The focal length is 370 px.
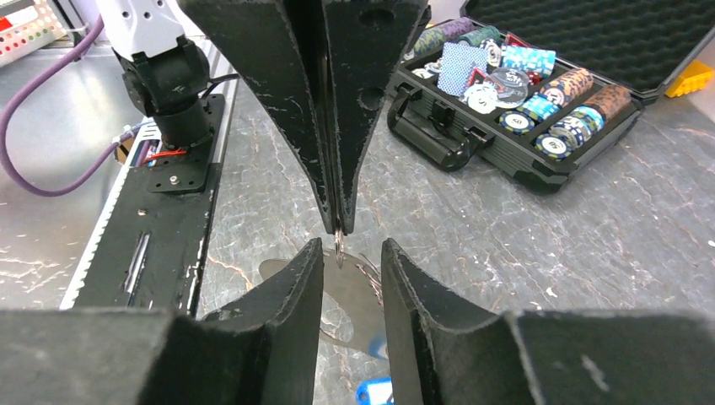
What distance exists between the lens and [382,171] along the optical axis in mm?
468

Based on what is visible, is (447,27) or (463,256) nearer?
(463,256)

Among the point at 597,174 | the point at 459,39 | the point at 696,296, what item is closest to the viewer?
the point at 696,296

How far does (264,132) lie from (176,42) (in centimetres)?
16.2

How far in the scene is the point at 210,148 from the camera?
1.587 feet

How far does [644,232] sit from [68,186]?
2.262 ft

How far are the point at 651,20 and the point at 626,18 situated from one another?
0.096 ft

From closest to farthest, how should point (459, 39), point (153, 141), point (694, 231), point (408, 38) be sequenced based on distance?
point (408, 38) < point (694, 231) < point (153, 141) < point (459, 39)

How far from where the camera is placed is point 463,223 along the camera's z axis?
415mm

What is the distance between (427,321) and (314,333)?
5.1cm

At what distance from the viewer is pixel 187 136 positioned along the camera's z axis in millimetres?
470

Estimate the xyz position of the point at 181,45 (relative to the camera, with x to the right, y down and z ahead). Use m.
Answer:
(-0.188, -0.171, 0.390)

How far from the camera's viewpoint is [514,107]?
0.460 m

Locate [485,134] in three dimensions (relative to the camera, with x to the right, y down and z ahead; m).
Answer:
(0.155, -0.083, 0.435)

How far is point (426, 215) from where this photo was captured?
0.423m

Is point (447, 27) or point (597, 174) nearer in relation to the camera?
point (597, 174)

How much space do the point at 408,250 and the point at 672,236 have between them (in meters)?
0.296

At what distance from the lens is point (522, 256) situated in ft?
1.272

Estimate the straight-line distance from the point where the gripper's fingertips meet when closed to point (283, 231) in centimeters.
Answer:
27.3

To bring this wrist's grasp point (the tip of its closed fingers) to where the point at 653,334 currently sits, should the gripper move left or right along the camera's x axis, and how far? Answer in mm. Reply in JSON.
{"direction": "right", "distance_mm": 28}

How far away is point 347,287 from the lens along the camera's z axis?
36.2 cm

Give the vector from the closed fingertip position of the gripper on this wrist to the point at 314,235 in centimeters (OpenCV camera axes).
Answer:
(-4.5, 1.9, 25.8)

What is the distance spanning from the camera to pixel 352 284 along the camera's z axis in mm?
364

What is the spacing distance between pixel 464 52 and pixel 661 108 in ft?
1.042

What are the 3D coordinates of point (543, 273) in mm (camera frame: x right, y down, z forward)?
(194, 72, 374)

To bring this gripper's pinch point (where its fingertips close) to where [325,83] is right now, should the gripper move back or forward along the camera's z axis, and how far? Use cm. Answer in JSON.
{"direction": "back", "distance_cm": 4.2}
